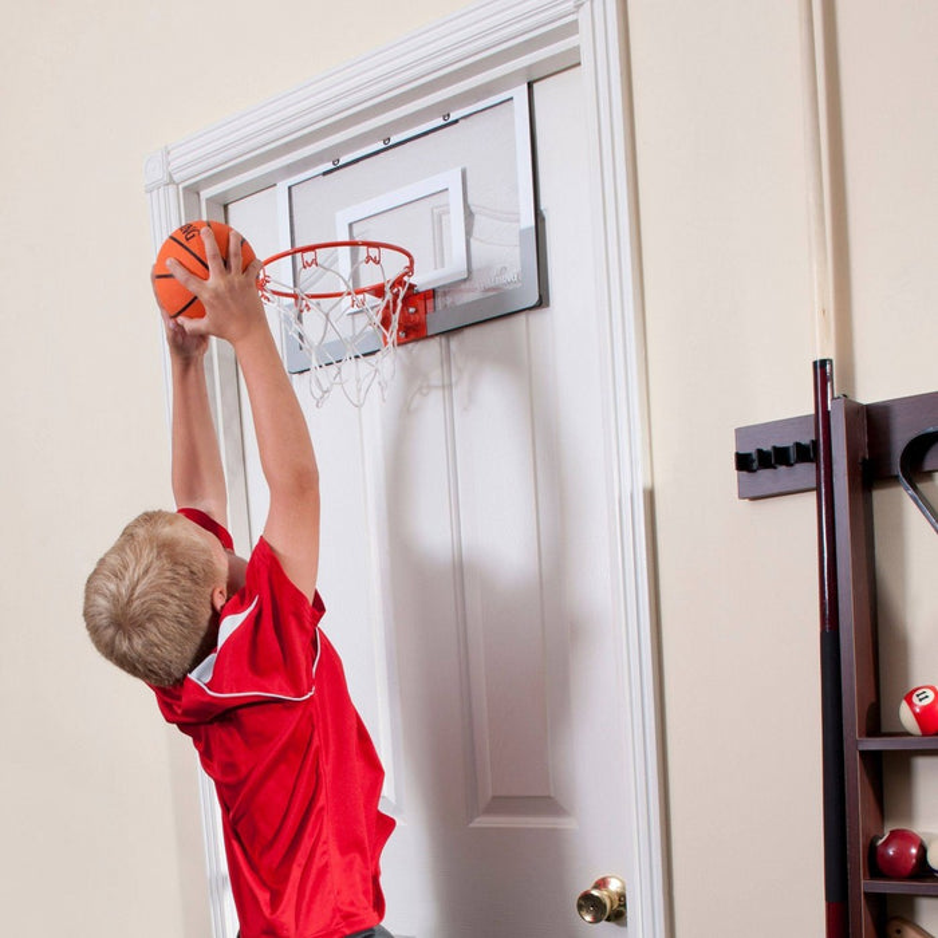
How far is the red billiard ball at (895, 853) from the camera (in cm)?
128.0
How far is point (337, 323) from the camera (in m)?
2.02
